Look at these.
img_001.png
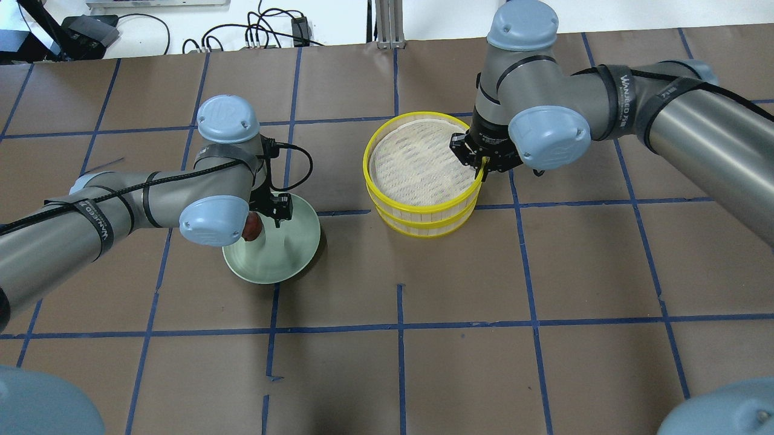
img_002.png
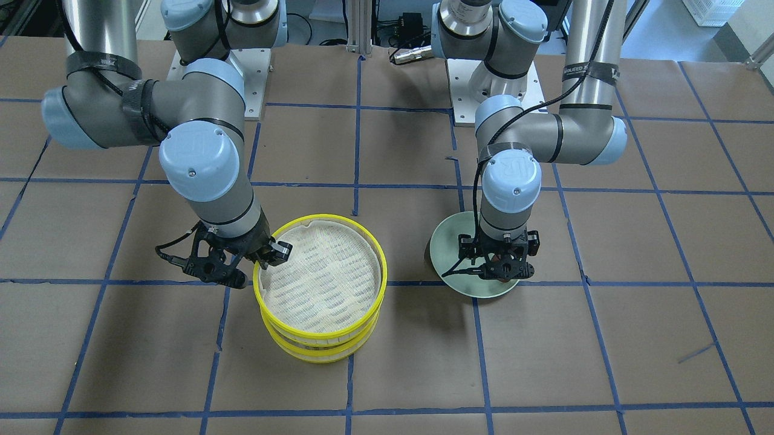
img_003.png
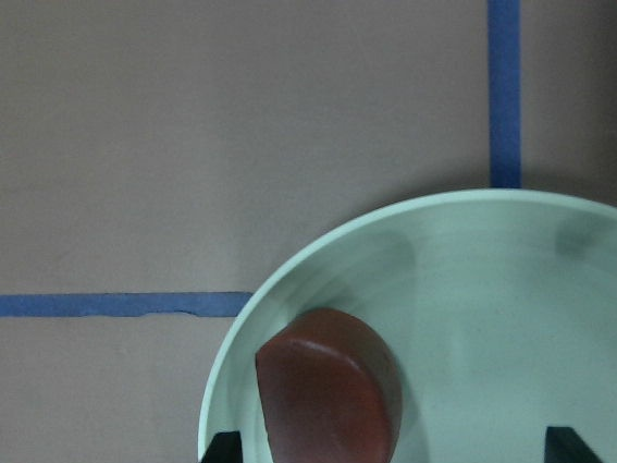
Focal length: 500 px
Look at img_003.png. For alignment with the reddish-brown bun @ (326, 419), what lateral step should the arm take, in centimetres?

left: 2.0 cm

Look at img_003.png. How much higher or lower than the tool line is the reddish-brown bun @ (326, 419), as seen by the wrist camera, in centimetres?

up: 1.0 cm

